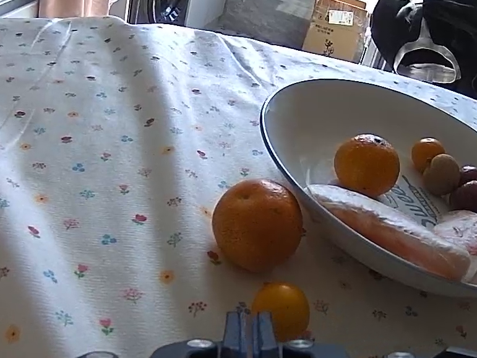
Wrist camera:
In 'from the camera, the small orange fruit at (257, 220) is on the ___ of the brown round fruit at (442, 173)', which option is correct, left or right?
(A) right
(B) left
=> (B) left
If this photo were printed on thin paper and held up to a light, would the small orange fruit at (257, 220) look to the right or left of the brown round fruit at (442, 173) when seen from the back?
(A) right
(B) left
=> (A) right
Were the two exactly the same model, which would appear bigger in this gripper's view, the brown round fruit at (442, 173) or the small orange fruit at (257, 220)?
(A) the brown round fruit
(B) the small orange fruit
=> (B) the small orange fruit
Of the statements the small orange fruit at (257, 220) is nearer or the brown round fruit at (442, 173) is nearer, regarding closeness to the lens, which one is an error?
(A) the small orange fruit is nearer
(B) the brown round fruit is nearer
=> (B) the brown round fruit is nearer
